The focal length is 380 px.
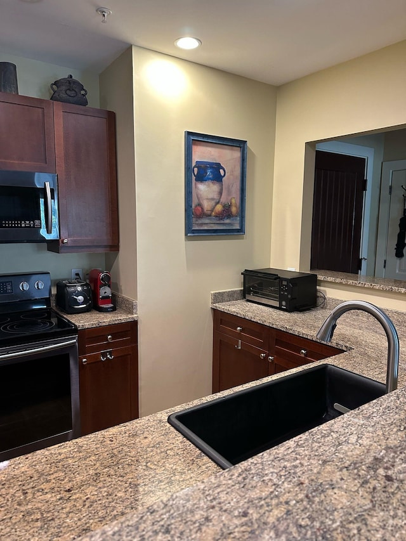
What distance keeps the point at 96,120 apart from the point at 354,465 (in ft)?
7.94

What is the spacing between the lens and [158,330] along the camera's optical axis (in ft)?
8.41

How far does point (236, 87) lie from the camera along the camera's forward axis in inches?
108

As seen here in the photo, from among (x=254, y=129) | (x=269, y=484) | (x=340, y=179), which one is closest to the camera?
(x=269, y=484)

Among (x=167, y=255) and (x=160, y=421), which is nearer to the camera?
(x=160, y=421)

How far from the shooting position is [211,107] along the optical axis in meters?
2.63

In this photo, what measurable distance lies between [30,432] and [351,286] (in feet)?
7.00

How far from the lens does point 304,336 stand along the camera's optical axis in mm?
2105

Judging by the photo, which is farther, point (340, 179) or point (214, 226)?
point (340, 179)

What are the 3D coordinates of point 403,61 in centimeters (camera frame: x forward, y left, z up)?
(216, -114, 119)

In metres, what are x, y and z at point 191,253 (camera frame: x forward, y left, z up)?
(2.67, 0.08, 0.12)

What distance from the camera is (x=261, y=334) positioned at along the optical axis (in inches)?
95.3

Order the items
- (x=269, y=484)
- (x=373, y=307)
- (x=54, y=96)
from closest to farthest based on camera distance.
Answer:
1. (x=269, y=484)
2. (x=373, y=307)
3. (x=54, y=96)

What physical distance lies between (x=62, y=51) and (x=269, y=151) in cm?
159

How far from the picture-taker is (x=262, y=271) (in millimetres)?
2814

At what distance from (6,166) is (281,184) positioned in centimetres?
192

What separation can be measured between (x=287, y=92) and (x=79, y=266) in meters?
2.04

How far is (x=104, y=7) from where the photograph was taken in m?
1.86

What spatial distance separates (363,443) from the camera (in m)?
0.74

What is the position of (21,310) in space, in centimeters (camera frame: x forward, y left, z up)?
(244, 116, -26)

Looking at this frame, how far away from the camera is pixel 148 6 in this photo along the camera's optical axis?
1.83 m

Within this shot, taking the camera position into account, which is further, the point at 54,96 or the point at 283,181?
the point at 283,181

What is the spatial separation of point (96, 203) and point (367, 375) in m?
1.91
